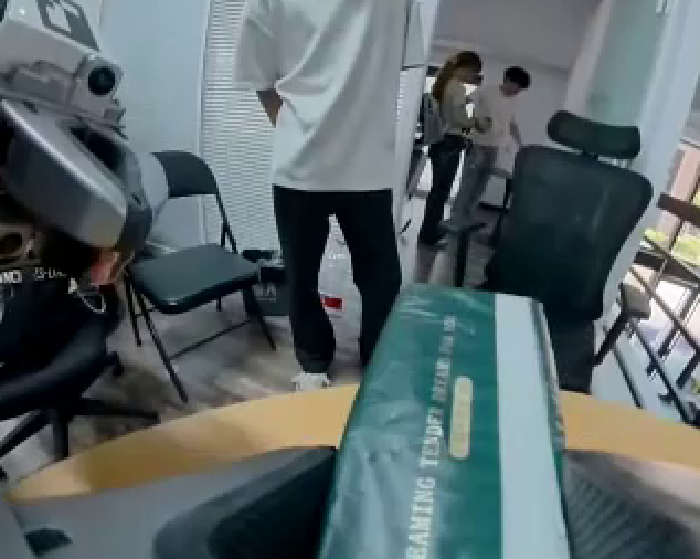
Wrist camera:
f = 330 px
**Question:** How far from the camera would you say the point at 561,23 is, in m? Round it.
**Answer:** 2.18 metres

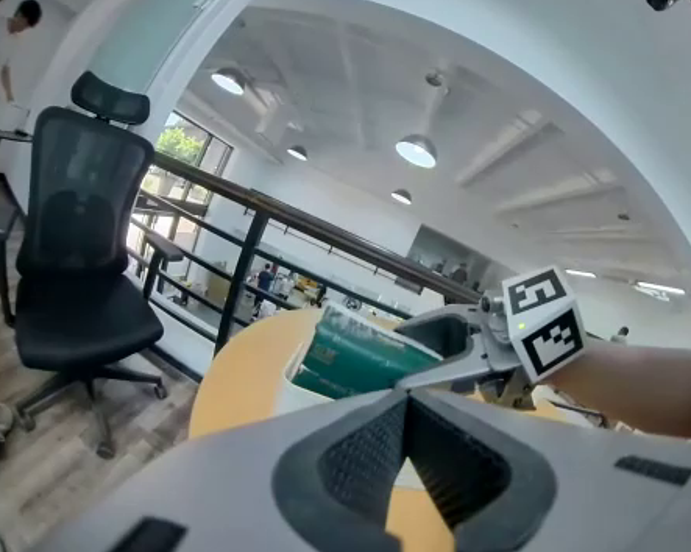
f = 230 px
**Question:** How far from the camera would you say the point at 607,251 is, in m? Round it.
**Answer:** 2.84 metres

